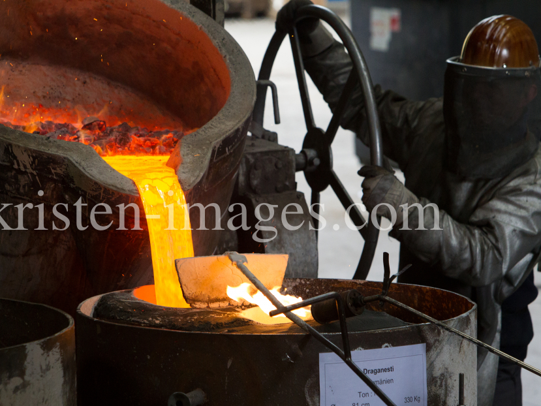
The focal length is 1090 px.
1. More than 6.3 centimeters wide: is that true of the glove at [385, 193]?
yes
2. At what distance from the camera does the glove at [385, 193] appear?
370.6 centimeters
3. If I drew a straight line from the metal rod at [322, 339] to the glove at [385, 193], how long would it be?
135.9 centimeters
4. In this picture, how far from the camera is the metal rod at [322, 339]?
243.7 centimeters
